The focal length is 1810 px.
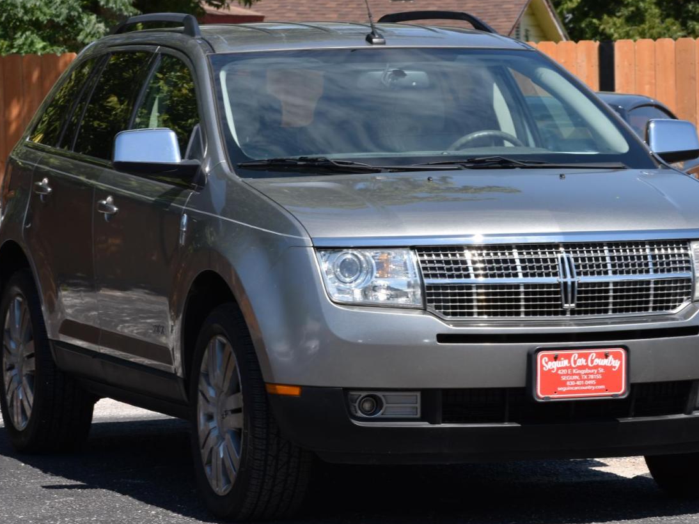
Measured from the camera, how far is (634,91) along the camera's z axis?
49.7 ft

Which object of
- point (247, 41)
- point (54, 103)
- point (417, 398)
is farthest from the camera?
point (54, 103)

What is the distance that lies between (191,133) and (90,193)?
791 millimetres

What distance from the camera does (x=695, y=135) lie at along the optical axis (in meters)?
7.34

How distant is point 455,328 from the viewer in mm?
5719

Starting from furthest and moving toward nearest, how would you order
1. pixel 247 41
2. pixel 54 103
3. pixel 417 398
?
1. pixel 54 103
2. pixel 247 41
3. pixel 417 398

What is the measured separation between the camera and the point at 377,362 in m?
5.73

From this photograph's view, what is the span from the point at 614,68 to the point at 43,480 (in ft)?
29.0

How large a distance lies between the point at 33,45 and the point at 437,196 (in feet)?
53.4

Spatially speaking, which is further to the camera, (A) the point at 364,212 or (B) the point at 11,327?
(B) the point at 11,327

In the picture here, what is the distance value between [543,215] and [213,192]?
49.1 inches

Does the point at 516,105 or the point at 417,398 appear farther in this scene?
the point at 516,105

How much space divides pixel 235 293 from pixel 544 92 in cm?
200

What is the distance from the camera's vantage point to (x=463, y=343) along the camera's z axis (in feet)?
18.7

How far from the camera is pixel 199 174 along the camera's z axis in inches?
260

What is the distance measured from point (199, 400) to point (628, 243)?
1.64 meters

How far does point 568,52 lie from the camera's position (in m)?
15.2

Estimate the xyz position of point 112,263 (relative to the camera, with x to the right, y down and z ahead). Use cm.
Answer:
(-95, 1, 725)

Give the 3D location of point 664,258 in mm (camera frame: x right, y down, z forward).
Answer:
(1041, -11, 5959)

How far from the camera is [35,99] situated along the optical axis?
15.6 metres

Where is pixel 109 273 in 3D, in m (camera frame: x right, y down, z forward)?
(-0.97, 0.04, 7.29)

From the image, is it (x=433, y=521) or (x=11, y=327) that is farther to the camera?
(x=11, y=327)

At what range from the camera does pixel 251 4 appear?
28.2 m
